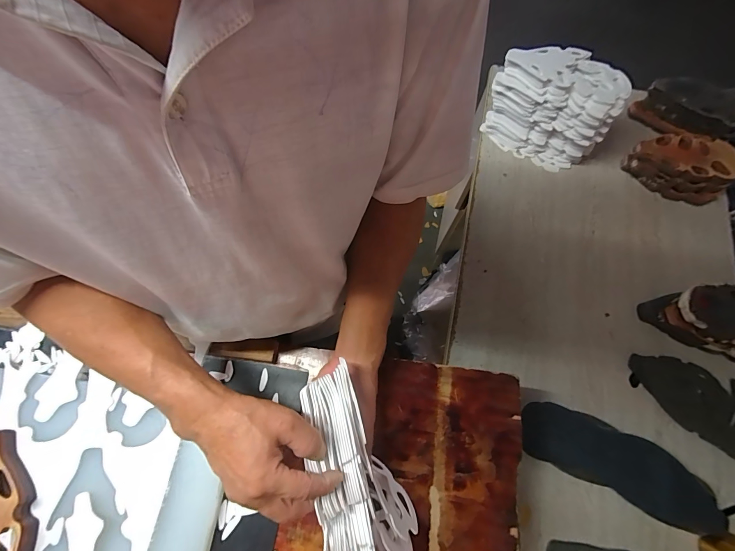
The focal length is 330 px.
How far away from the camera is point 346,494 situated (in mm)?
344

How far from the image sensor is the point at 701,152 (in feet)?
2.348

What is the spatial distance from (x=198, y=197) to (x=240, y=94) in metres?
0.075

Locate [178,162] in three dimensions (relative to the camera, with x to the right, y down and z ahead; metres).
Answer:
(-0.112, -0.067, 0.194)

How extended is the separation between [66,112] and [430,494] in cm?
52.5

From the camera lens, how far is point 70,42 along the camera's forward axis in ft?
0.481

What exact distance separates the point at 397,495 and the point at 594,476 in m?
0.375

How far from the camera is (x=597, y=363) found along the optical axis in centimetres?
63.0

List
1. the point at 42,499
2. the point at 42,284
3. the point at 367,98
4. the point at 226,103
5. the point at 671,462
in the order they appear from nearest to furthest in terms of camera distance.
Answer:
the point at 226,103, the point at 367,98, the point at 42,284, the point at 42,499, the point at 671,462

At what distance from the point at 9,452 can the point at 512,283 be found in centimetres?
82.1

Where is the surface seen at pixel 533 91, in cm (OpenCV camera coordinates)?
(33.1, -36.7, 65.4)

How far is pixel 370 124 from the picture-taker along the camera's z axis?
26.1 centimetres

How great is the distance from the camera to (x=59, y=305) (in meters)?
0.290

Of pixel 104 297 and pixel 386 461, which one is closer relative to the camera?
pixel 104 297

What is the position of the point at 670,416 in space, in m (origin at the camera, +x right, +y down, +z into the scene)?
(0.553, 0.257, 0.597)

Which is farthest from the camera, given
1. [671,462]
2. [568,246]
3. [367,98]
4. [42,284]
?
[568,246]

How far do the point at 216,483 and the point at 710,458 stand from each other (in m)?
0.814

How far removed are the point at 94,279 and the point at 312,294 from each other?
205 millimetres

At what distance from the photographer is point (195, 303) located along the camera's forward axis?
0.321 m

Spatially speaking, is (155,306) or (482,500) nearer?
(155,306)

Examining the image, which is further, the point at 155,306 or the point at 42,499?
the point at 42,499

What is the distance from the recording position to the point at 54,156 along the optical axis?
0.597 feet

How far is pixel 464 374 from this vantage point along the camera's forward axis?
493 mm
